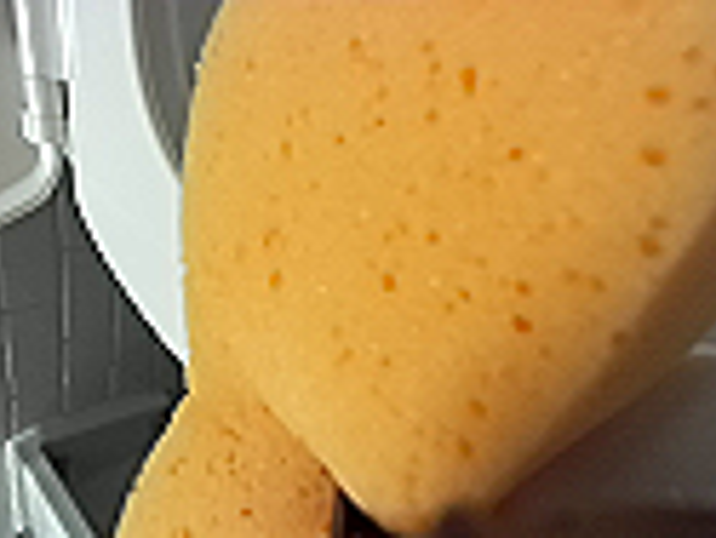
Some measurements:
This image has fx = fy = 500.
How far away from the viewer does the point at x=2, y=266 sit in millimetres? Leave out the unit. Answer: 584
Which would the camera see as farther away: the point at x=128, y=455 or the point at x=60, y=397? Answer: point at x=128, y=455
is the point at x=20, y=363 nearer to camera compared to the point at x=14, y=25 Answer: No.
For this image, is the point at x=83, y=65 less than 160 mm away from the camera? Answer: No.
